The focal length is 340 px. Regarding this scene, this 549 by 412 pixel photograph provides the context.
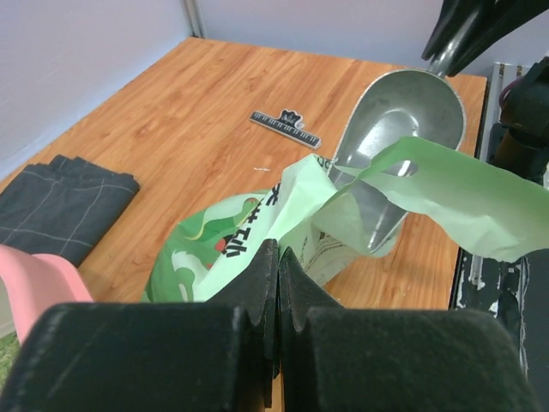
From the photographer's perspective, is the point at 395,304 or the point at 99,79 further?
the point at 99,79

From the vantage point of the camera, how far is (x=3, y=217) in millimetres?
472

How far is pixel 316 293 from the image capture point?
0.292ft

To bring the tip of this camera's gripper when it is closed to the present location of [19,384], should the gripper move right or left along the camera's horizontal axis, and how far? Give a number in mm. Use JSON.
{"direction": "left", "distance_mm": 23}

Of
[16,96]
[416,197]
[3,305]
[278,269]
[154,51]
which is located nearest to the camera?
[278,269]

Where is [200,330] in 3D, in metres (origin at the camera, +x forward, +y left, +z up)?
(0.033, 0.008, -0.012)

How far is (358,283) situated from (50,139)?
62.0 cm

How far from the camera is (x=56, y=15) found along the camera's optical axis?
0.59 metres

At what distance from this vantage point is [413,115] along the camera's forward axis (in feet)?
0.87

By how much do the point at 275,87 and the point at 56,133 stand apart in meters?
0.43

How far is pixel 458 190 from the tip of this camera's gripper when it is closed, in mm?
130

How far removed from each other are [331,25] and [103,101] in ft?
1.71

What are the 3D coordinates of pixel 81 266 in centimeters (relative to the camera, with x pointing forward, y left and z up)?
(43.8, 26.2, -7.6)

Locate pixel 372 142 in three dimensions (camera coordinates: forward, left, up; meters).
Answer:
(0.266, -0.074, 0.053)

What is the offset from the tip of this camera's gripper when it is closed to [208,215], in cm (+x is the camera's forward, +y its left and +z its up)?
(21.6, 7.7, 1.2)

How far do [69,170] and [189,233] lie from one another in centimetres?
32.4

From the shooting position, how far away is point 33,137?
610 mm

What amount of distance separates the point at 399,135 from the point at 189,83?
57.4 centimetres

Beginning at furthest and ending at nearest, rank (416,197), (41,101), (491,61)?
(491,61)
(41,101)
(416,197)

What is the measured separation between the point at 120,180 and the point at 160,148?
0.360 feet

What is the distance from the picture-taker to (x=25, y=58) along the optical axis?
0.56 metres

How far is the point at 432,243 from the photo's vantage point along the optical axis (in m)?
0.41

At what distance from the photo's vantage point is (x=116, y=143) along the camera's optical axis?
23.64 inches

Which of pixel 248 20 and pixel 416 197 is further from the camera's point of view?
pixel 248 20

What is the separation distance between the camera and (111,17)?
2.233 ft

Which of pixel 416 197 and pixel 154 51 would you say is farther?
pixel 154 51

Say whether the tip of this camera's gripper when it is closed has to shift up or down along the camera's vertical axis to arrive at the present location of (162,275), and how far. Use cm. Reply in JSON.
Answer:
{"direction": "down", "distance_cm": 4.1}
